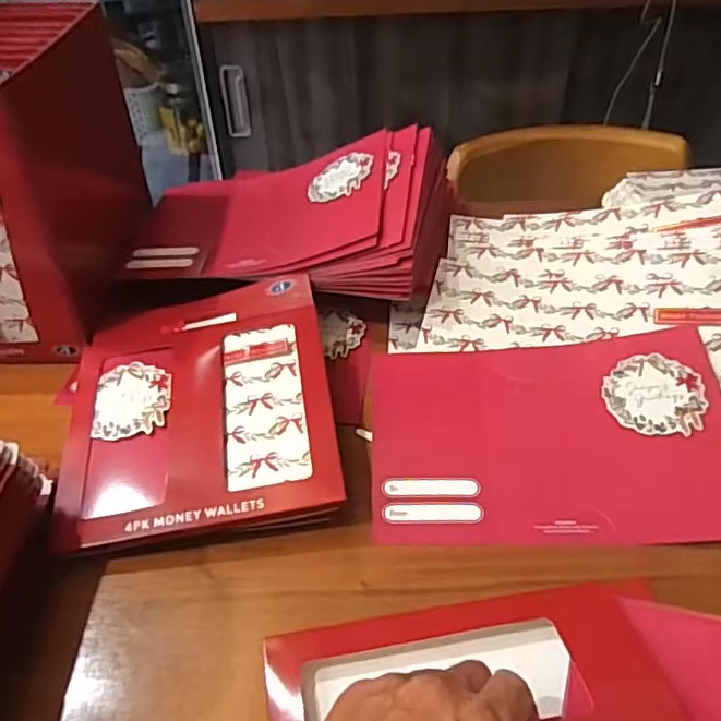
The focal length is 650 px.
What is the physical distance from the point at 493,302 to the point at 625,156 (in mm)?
556

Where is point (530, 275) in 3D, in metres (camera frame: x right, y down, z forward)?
(0.150, -0.075, 0.575)

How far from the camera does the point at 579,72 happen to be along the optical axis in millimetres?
1213

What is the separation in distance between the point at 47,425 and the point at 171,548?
182mm

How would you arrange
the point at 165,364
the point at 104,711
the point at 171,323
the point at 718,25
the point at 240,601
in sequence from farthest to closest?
the point at 718,25 → the point at 171,323 → the point at 165,364 → the point at 240,601 → the point at 104,711

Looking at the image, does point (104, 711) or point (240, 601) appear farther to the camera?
point (240, 601)

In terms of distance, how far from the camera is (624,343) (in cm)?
51.7

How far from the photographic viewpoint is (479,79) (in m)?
1.25

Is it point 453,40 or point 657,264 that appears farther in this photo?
point 453,40

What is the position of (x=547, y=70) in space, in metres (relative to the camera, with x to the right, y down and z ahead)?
(0.351, -0.546, 1.226)

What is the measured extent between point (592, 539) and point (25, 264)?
46.2 cm

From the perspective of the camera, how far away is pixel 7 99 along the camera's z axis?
16.92 inches

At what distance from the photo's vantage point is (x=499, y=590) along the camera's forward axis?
39.7cm

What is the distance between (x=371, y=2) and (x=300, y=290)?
0.83 metres

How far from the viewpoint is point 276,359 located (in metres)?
0.49

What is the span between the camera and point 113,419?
46.9 cm

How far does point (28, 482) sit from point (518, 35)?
1.16 metres

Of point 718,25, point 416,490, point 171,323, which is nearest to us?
point 416,490

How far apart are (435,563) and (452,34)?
3.555 feet

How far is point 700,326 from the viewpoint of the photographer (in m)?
0.51

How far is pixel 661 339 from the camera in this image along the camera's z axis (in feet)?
1.68

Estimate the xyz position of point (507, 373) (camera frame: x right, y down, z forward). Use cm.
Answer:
(11.4, 1.0, 50.5)

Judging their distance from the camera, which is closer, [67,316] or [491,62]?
[67,316]
